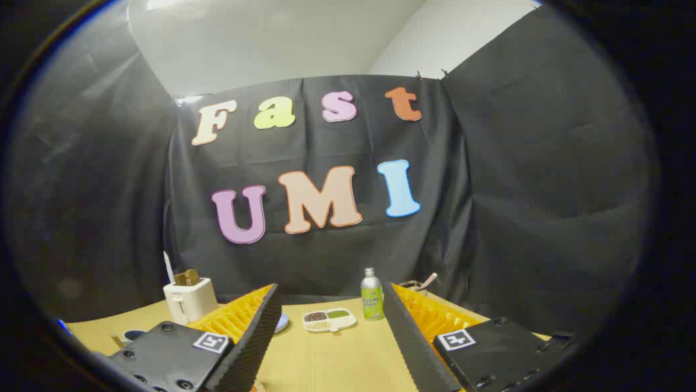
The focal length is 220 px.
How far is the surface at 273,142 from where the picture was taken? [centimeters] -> 105.1 cm
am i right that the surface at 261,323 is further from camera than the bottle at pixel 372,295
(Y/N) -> N
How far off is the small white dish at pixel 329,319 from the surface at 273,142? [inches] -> 37.5 in
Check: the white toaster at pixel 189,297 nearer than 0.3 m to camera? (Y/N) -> N
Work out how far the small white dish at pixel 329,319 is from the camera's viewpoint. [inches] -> 22.1 in
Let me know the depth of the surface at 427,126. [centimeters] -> 106.6 cm
